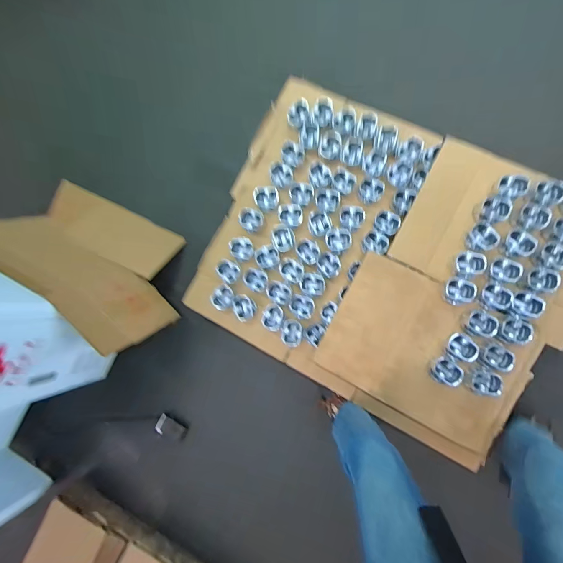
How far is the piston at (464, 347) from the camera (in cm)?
86.8
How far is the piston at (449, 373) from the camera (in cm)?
86.2
